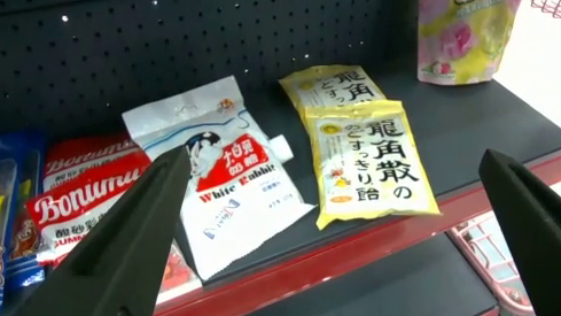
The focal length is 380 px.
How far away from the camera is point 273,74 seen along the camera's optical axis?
1.936 ft

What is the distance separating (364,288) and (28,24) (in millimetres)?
684

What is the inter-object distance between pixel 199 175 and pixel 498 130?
0.40m

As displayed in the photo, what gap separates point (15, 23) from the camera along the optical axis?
434 millimetres

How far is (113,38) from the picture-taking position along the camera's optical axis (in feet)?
1.56

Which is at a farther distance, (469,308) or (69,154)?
(469,308)

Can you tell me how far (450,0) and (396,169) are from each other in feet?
0.90

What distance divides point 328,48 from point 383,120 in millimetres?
171

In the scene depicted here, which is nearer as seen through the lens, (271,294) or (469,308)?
(271,294)

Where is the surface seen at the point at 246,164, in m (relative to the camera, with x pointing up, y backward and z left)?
(-0.009, -0.421, 0.037)

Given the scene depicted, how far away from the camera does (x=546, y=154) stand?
1.518ft

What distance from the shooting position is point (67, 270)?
8.0cm

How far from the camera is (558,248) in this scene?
0.262ft

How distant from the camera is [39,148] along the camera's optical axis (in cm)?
50.7

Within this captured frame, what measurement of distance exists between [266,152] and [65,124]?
0.940 feet

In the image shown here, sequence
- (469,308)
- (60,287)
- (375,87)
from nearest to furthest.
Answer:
(60,287) → (375,87) → (469,308)

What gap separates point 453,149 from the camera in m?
0.47

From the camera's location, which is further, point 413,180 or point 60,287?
point 413,180

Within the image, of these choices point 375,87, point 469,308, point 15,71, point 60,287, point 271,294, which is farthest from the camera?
point 469,308

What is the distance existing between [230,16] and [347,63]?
0.689 ft

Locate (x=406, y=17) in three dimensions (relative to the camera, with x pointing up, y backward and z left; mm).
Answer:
(225, -603, -204)

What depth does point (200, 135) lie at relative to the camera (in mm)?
445

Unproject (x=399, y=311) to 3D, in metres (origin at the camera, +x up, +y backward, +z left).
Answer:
(-0.307, -0.716, -0.238)
